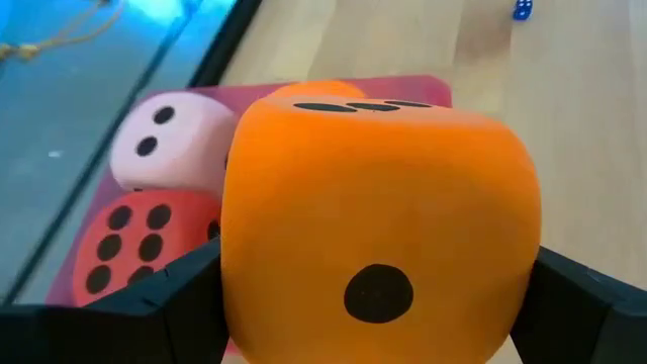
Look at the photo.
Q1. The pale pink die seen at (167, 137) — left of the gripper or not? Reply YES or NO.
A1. YES.

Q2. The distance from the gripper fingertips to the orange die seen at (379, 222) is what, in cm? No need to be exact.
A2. 4 centimeters.

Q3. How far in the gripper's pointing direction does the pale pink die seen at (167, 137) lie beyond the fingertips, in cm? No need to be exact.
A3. 13 centimeters.

